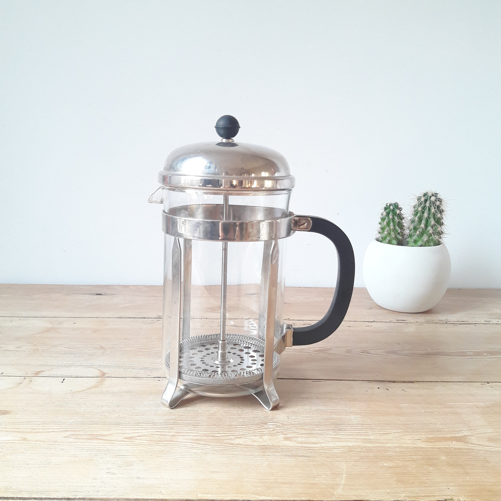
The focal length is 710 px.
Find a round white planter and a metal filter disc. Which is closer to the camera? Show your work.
Round white planter: pixel (406, 276), depth ≈ 79.5 cm
Metal filter disc: pixel (218, 371), depth ≈ 59.2 cm
Depths: 59.2 < 79.5
Closer: metal filter disc
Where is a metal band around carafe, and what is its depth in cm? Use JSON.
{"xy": [226, 227], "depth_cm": 54.6}
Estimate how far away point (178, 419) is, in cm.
56.8
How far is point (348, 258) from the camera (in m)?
0.594
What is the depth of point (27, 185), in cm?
87.7
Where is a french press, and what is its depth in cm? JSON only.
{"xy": [232, 269], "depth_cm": 60.1}
